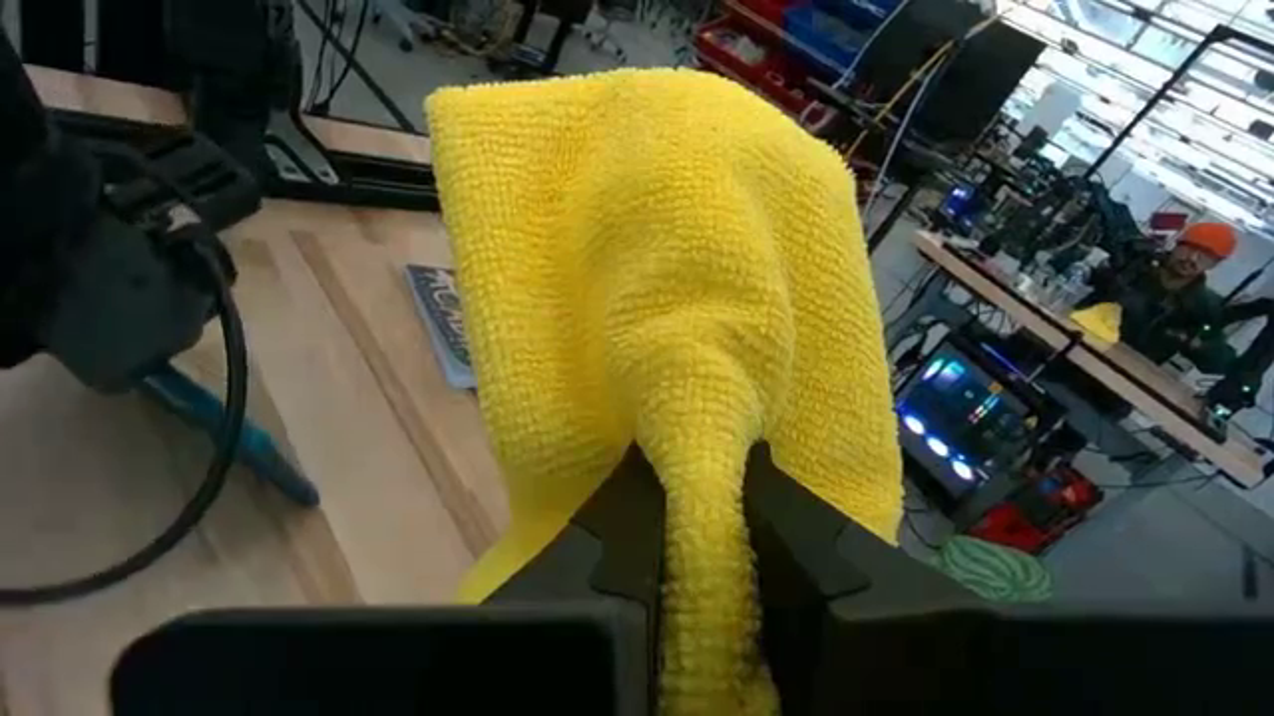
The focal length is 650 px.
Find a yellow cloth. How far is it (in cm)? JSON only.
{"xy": [651, 217], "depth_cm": 10.1}
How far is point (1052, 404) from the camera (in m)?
2.10
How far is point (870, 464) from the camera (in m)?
0.11
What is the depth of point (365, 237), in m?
0.62
